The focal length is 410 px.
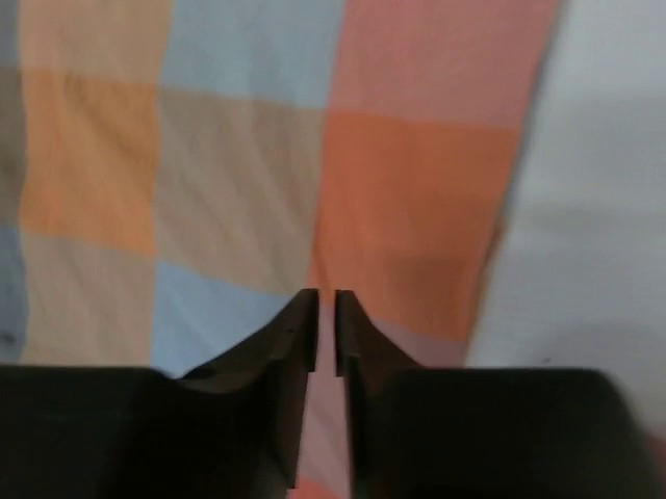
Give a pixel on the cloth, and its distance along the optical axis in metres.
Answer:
(239, 177), 0.235 metres

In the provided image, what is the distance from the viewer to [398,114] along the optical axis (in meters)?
0.21

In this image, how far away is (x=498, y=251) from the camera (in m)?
0.21

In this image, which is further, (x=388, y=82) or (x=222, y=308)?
(x=222, y=308)

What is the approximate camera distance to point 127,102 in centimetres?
24.2

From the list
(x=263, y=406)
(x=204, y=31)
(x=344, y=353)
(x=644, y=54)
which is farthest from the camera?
(x=204, y=31)

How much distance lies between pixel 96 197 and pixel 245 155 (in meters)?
0.10

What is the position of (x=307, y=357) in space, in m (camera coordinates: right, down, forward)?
(-0.011, 0.034, 0.125)

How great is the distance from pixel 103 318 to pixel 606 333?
11.66 inches

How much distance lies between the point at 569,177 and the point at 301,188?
13.8cm

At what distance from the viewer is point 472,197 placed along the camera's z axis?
8.17 inches

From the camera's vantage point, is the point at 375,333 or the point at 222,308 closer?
the point at 375,333

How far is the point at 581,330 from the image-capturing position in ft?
0.69

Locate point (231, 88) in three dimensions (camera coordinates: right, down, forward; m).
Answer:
(-0.062, -0.088, 0.228)

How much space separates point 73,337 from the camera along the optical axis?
0.27m

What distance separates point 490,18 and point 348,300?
0.16 metres

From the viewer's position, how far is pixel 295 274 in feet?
0.78

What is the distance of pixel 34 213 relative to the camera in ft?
0.87
